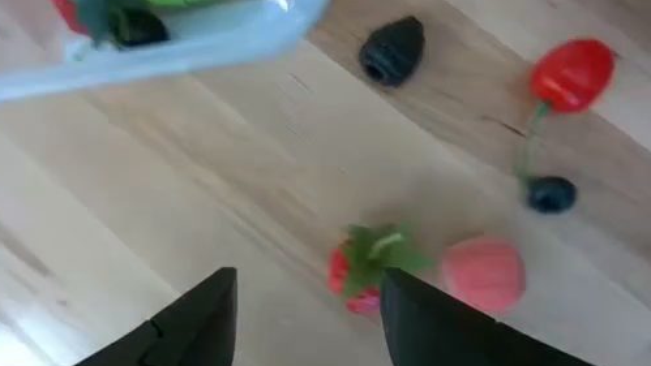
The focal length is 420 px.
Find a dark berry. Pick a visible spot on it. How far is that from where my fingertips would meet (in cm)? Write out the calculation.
Where the fingertips would meet: at (317, 290), depth ≈ 11.0 cm
Dark berry: at (393, 48), depth ≈ 15.5 cm
Ahead = object depth − fingertip depth = 15.5 − 11.0 = 4.5 cm
Right of the fingertips ≈ 3.2 cm
Down from the fingertips ≈ -8.1 cm
Straight-line distance = √(ahead² + right² + down²) = √(4.5² + 3.2² + (-8.1)²) = 9.8 cm
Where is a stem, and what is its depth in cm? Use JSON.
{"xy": [393, 239], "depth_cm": 17.3}
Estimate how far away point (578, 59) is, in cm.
14.2
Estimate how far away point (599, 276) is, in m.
0.165
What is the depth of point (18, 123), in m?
0.209
